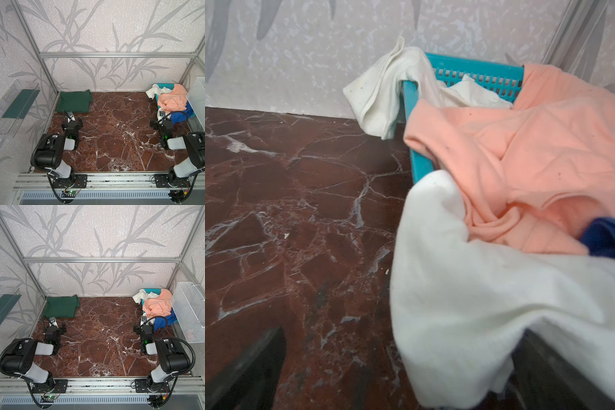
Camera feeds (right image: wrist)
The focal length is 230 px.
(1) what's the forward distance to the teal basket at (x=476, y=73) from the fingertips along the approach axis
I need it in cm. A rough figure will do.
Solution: 33 cm
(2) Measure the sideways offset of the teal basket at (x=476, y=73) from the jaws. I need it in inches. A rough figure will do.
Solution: 5 in to the right
